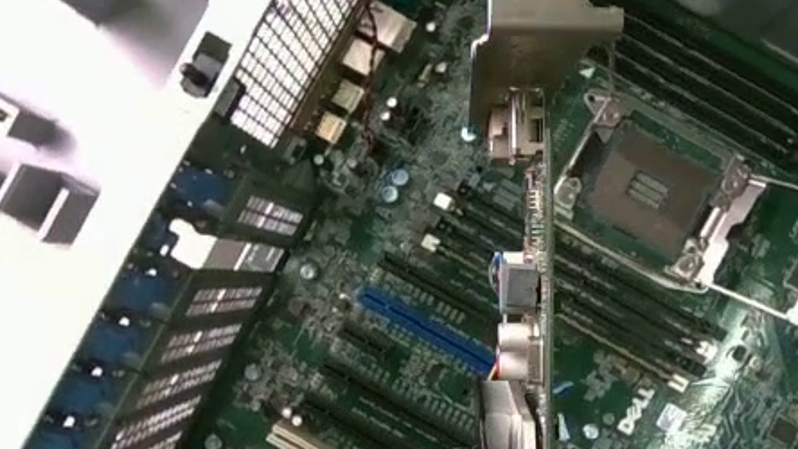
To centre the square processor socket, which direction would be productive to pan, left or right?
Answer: Right.
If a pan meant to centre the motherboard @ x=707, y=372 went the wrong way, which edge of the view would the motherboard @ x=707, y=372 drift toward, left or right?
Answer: Right.
